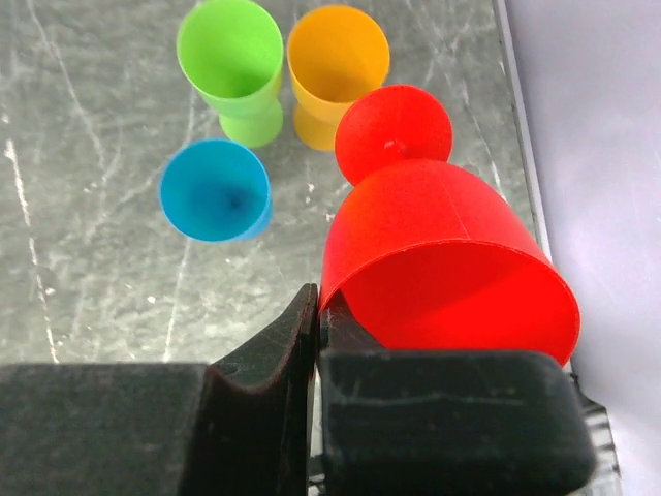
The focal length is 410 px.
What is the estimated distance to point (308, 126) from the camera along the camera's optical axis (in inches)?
18.87

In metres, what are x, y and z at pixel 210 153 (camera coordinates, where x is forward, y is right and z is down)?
(0.335, -0.106, -0.076)

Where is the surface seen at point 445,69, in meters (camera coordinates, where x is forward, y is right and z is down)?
(0.510, 0.136, -0.221)

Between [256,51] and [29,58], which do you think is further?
[29,58]

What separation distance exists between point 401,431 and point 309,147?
476 millimetres

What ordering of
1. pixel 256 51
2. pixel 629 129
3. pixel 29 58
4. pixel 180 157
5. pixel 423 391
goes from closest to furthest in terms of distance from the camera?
pixel 423 391 < pixel 180 157 < pixel 256 51 < pixel 629 129 < pixel 29 58

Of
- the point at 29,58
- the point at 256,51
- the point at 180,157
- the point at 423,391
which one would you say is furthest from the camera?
the point at 29,58

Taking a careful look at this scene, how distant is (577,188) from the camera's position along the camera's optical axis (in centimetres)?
49.0

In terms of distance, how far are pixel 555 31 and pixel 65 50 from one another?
574 millimetres

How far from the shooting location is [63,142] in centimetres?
46.0

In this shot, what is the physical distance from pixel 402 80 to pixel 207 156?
11.16 inches

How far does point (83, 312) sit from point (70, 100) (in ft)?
0.798

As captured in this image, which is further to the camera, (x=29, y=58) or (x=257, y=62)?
(x=29, y=58)

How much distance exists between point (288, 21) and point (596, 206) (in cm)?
42.5

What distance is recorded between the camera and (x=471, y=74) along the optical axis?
51.4cm

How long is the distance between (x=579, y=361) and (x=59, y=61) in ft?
2.473

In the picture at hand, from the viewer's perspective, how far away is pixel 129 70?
468 mm

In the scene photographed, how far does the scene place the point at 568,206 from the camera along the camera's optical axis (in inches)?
20.01

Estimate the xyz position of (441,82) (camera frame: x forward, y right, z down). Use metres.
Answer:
(0.510, 0.130, -0.205)

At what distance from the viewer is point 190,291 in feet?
1.554

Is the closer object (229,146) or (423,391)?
(423,391)

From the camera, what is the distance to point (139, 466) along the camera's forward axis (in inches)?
1.33

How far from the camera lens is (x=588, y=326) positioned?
1.701ft
